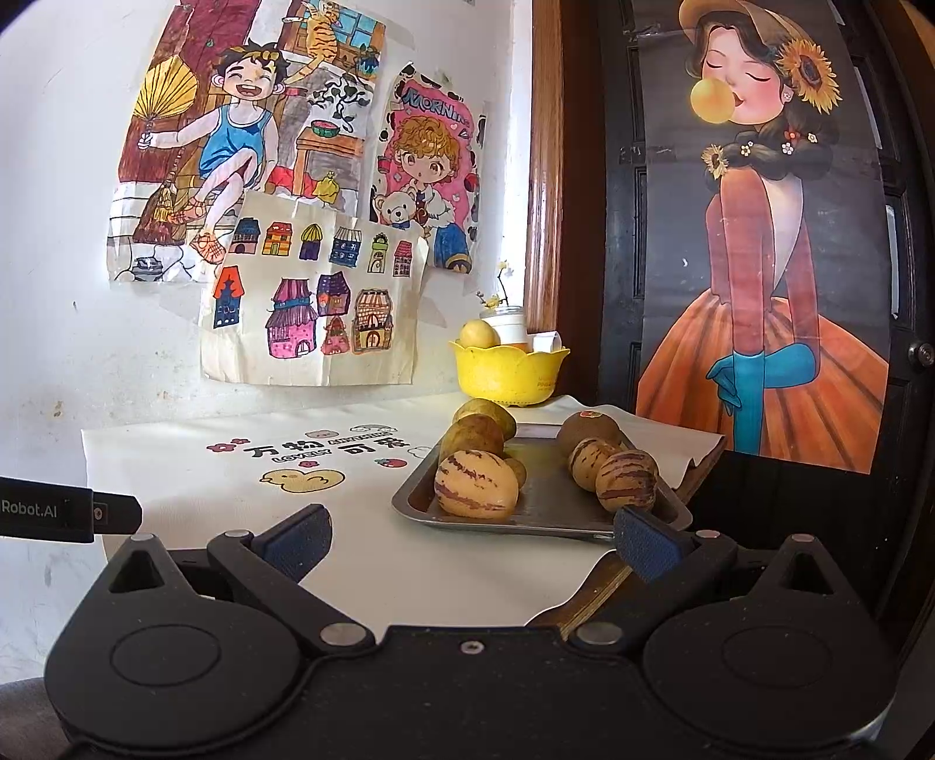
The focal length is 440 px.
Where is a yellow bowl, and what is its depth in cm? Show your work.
Location: (508, 376)
Edge pixels: (457, 372), (557, 378)
Apparent size = √((557 − 457)² + (378 − 372)²) = 100 px
Physical size ≈ 16.5 cm
Distance from the camera = focal length × physical size ÷ apparent size = 440 × 16.5 ÷ 100 = 72.6 cm
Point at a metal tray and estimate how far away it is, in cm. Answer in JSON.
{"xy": [553, 505], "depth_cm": 32.0}
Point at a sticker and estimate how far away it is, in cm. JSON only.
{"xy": [293, 481], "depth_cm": 33.3}
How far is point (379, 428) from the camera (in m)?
0.533
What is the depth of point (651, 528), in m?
0.101
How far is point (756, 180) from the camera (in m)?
0.711
